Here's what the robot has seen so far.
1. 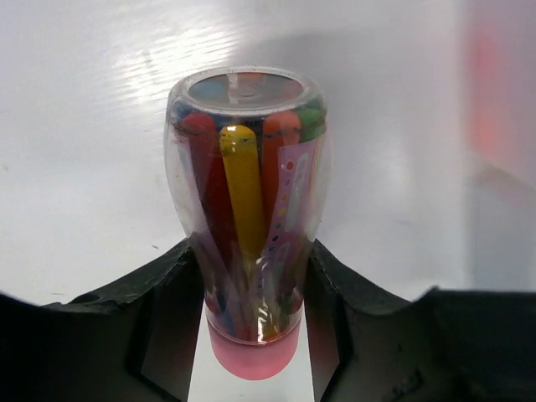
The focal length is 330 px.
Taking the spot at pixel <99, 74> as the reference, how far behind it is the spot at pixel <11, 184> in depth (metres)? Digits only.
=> 0.027
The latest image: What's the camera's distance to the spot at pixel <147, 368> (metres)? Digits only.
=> 0.074
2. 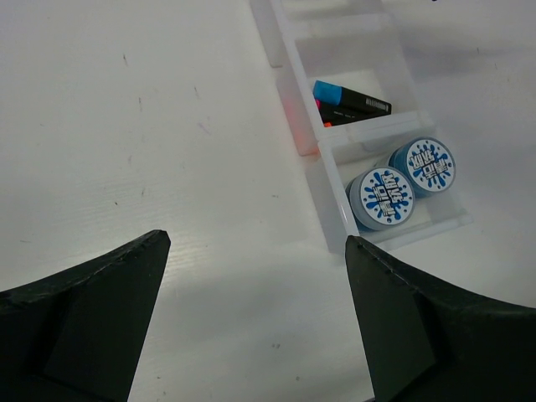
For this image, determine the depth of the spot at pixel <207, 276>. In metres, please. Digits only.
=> 0.341
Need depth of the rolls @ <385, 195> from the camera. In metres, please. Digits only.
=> 0.327
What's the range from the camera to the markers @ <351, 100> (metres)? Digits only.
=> 0.408
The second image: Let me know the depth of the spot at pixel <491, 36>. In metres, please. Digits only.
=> 0.516
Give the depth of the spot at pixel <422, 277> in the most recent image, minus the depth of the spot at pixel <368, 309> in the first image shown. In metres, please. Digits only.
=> 0.029
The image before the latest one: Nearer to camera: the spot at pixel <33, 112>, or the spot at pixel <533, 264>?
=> spot at pixel <33, 112>
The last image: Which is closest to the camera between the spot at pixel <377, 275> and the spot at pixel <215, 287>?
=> spot at pixel <377, 275>
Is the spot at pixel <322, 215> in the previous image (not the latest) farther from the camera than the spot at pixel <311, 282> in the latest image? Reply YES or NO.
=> NO
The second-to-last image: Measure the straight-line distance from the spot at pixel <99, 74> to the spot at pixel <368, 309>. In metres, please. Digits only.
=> 0.176
